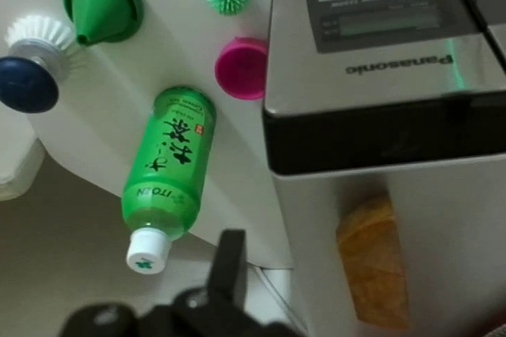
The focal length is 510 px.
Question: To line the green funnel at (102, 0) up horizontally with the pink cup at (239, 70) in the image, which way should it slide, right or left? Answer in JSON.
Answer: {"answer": "right"}

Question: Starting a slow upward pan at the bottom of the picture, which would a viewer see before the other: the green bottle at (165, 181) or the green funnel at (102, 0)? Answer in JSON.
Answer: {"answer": "the green bottle"}

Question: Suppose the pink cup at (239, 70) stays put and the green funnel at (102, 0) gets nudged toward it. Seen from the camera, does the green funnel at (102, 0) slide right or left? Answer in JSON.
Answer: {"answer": "right"}

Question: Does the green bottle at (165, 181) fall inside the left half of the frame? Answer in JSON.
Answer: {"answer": "yes"}

